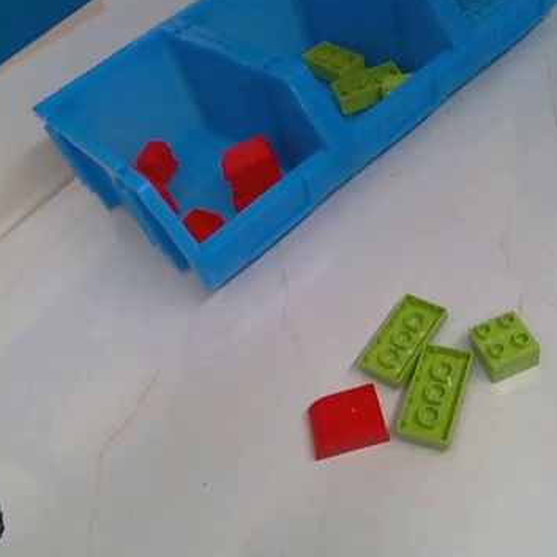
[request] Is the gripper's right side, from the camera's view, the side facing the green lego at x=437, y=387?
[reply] yes
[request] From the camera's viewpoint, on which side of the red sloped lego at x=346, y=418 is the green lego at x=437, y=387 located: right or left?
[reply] right
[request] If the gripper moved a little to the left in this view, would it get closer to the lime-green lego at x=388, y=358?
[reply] no
